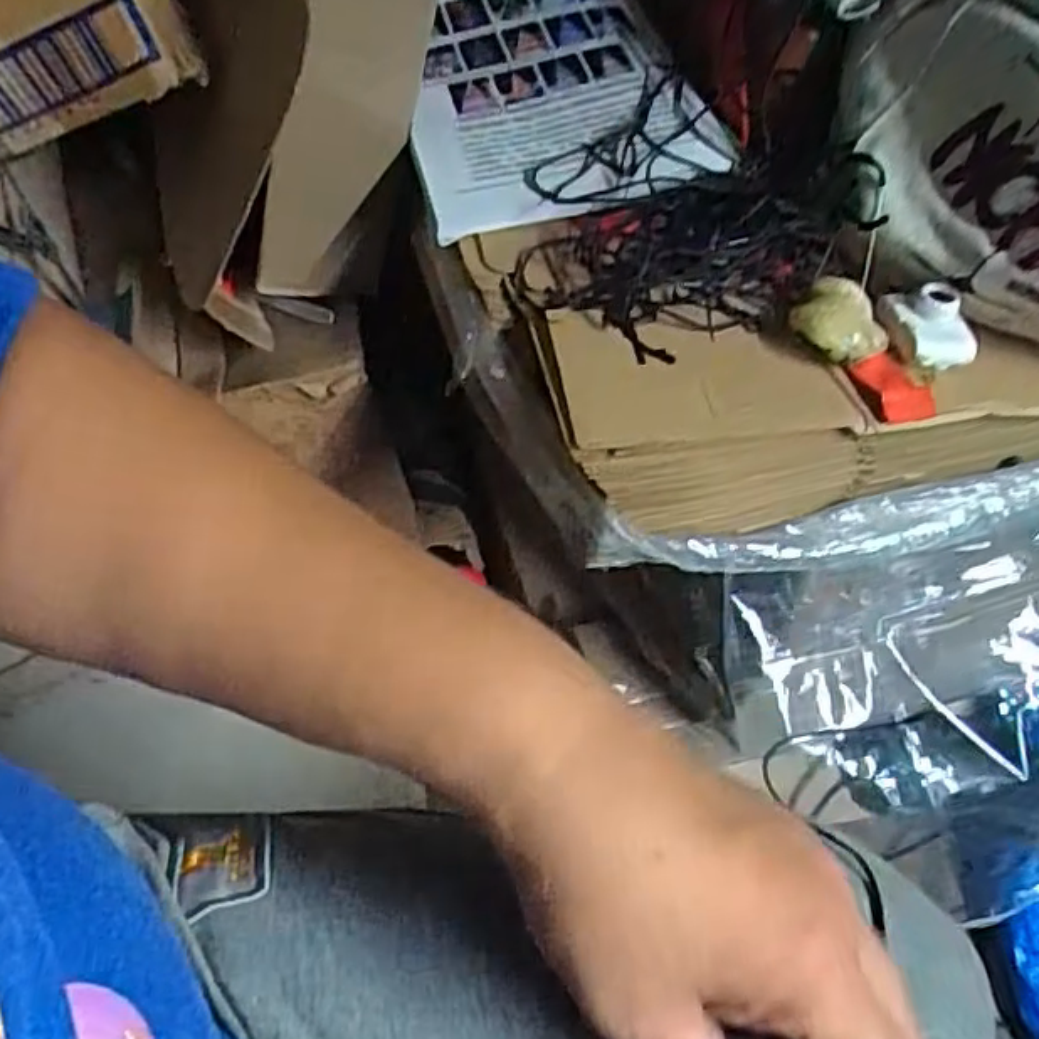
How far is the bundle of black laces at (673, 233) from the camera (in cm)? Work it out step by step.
Endpoints: (531, 167), (810, 289)
Real span ≈ 14.7 cm
Apparent span = √((810 − 531)² + (289 − 167)²) = 305 px
Focal length ≈ 950 px
Distance from the camera = focal length × real span ÷ apparent span = 950 × 14.7 ÷ 305 = 45.8 cm
